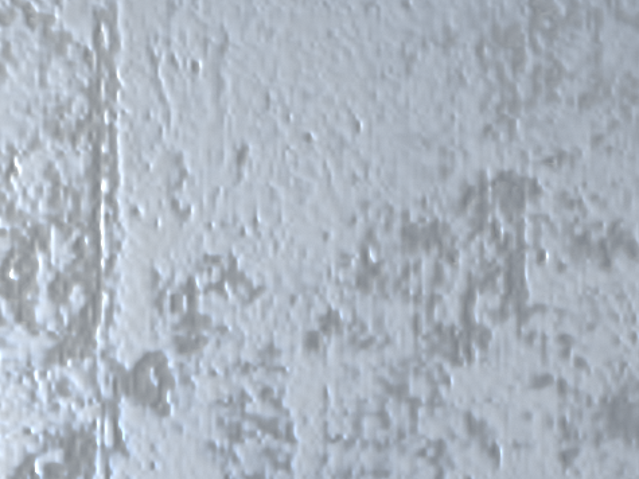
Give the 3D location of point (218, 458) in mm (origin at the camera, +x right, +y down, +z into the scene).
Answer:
(-54, 117, 638)

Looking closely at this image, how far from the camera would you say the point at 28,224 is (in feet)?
2.13

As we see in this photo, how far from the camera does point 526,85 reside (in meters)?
0.63

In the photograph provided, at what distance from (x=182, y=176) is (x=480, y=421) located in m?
0.21

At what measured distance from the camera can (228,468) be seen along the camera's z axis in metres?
0.64

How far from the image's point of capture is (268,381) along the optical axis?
25.1 inches

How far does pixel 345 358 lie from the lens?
25.0 inches

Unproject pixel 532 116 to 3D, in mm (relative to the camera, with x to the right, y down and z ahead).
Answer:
(113, -66, 633)

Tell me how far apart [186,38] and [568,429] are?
29 cm

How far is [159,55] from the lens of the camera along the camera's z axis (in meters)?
0.65

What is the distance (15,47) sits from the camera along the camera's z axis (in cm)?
65

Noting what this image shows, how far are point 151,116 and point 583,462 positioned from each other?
30 centimetres

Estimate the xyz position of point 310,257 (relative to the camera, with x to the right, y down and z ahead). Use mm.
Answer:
(-5, 10, 638)

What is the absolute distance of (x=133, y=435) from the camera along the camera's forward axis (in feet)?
2.10

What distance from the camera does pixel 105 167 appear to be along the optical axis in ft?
2.12

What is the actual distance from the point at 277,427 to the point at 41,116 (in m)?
0.21

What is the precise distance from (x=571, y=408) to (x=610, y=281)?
0.23 ft

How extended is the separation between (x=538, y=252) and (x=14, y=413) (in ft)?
0.96
